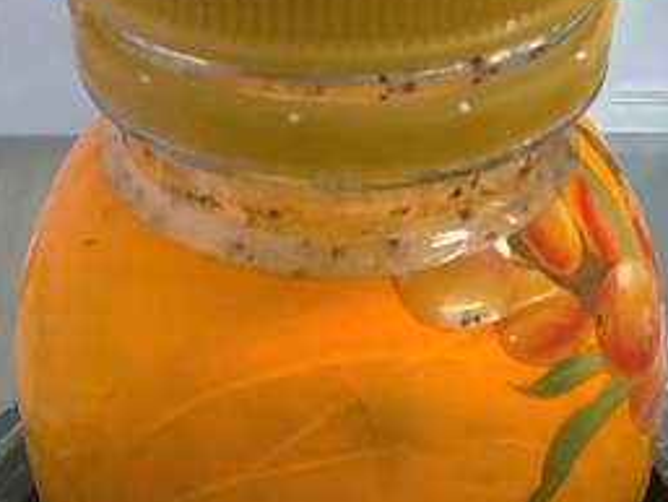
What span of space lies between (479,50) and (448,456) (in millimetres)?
31

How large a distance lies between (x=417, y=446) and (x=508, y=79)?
0.091 ft

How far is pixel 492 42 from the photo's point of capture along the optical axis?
0.064 metres

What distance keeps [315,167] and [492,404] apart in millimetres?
23

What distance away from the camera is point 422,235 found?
0.239ft

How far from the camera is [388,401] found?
7.4 cm

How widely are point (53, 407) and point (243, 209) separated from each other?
26mm

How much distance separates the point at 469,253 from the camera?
0.245 ft

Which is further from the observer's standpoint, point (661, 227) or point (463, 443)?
point (661, 227)

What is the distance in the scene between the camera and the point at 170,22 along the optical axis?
6.3 centimetres

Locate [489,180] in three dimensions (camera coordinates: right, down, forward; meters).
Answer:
(0.011, -0.005, 0.073)

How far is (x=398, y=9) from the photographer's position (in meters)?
0.060

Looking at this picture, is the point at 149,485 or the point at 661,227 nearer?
the point at 149,485

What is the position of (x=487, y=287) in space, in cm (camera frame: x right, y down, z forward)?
(1.1, 0.3, 7.5)

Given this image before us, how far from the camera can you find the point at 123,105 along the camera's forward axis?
0.233 feet

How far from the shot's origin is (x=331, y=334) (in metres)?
0.073

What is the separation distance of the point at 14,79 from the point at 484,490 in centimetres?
79.2

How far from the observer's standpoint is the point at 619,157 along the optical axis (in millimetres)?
786

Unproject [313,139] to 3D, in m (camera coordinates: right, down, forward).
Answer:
(-0.001, -0.007, 0.066)
